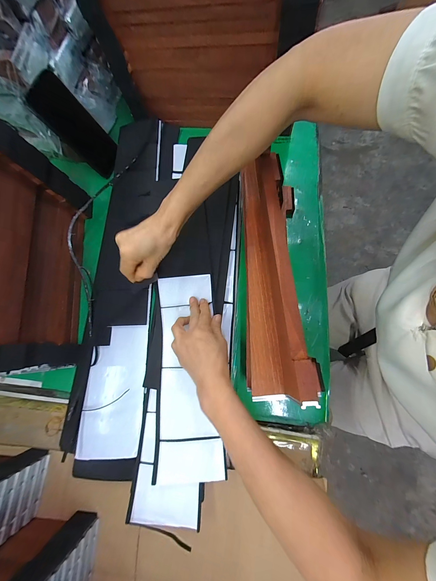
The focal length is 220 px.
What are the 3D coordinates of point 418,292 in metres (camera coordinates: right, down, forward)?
(0.185, 0.002, 0.199)

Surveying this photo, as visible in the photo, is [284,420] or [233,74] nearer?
[284,420]

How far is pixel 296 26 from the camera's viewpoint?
310 mm

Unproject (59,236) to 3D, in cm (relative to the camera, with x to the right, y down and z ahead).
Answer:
(-30.5, -10.3, 41.4)

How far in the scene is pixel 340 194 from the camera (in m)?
1.14

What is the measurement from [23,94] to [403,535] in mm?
1586

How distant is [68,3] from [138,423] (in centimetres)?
73.2

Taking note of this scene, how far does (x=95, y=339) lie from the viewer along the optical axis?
0.37m

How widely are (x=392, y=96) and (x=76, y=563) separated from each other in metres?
0.58

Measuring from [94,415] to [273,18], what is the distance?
0.64 m

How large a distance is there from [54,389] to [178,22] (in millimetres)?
632

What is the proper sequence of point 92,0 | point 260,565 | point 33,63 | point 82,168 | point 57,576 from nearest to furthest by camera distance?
point 57,576 < point 260,565 < point 92,0 < point 33,63 < point 82,168

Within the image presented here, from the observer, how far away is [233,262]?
391 millimetres

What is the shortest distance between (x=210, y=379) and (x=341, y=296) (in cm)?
37.5

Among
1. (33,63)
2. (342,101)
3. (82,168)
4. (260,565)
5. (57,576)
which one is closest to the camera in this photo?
(342,101)

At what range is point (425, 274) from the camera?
0.19 metres

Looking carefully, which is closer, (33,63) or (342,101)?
(342,101)

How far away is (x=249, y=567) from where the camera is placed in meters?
0.28

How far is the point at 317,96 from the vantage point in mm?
188

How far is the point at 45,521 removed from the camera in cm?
31.2

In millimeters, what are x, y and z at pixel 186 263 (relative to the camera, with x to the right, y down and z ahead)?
(-58, -49, 393)

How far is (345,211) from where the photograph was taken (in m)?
1.12
